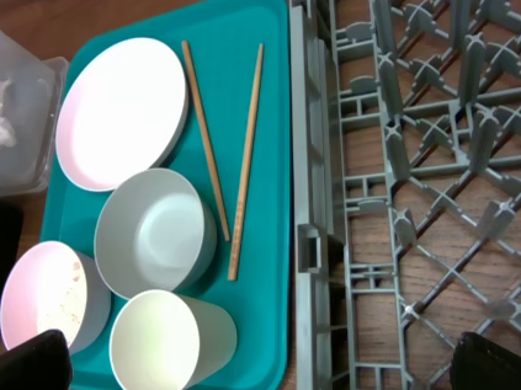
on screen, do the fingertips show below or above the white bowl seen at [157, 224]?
Below
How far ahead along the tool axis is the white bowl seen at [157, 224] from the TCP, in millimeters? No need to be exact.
287 mm
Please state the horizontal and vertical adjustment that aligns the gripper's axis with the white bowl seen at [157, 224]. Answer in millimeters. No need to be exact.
Left: 105 mm; down: 113 mm
